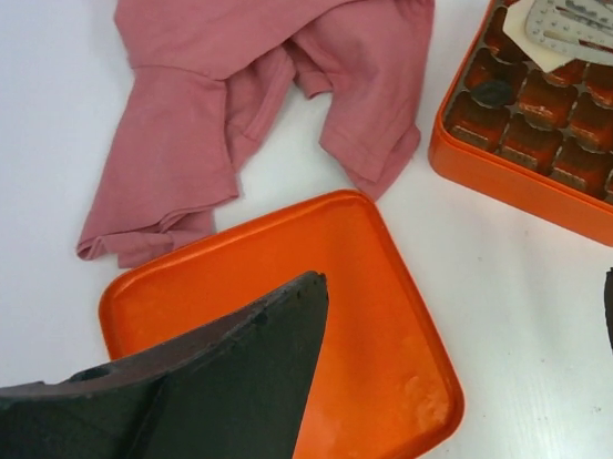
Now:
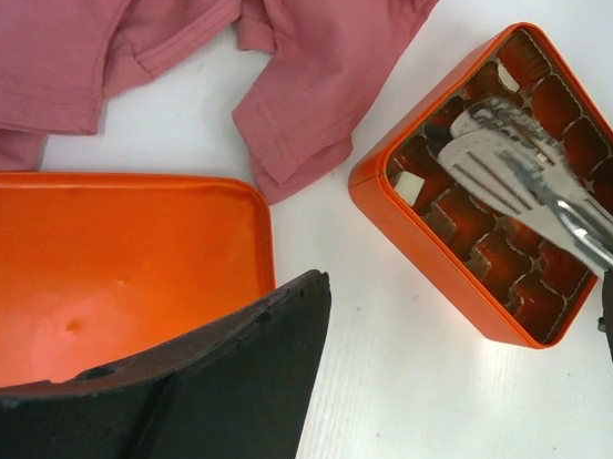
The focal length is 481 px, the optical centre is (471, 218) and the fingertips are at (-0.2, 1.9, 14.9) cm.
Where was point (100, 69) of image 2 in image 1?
[225, 152]
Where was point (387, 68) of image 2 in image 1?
[420, 59]
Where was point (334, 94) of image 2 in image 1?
[382, 92]
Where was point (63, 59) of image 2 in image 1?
[201, 154]
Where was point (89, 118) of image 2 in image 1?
[230, 186]
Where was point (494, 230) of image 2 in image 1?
[565, 141]
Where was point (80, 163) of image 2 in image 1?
[237, 220]
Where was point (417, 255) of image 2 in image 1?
[510, 195]
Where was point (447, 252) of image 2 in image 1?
[537, 177]
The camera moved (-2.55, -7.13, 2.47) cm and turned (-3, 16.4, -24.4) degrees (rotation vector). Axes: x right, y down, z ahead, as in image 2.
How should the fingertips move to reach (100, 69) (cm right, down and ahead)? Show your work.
In image 1: (225, 152)
Lens distortion: small
Without the rotation = (225, 152) rotated by (3, -16.4, 24.4) degrees = (86, -41)
Parallax in y = -41 - 69 = -110 px
Pixels from centre = -41 - 218 = -259 px
Depth = (focal length * move down - pixels from centre * move ahead) / parallax = (481 * (-7.13) - (-259) * 2.47) / (-110) = (-3429.53 - (-639.73)) / (-110) = -2789.8 / (-110) = 25.4 cm
Right of the camera ~ -19.9 cm
Down from the camera ~ -8.0 cm
Offset = (right, down, depth) - fingertips = (-19.9, -8.0, 25.4) - (-0.2, 1.9, 14.9) = (-19.7, -9.9, 10.5) cm
Between the fingers? no
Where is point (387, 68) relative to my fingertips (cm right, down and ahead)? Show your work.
In image 1: (420, 59)
Lens distortion: small
Without the rotation = (420, 59) rotated by (3, -16.4, 24.4) degrees = (358, -16)
Parallax in y = -16 - 68 = -84 px
Pixels from centre = -16 - 218 = -234 px
Depth = (focal length * move down - pixels from centre * move ahead) / parallax = (481 * (-7.13) - (-234) * 2.47) / (-84) = (-3429.53 - (-577.98)) / (-84) = -2851.55 / (-84) = 33.9 cm
Right of the camera = (x - centre x) * depth / focal length = (387 - 471) * 33.9 / 481 = -5.9 cm
Down from the camera = (y - centre y) * depth / focal length = (68 - 218) * 33.9 / 481 = -10.6 cm
Offset = (right, down, depth) - fingertips = (-5.9, -10.6, 33.9) - (-0.2, 1.9, 14.9) = (-5.7, -12.5, 19.0) cm
Between the fingers? no
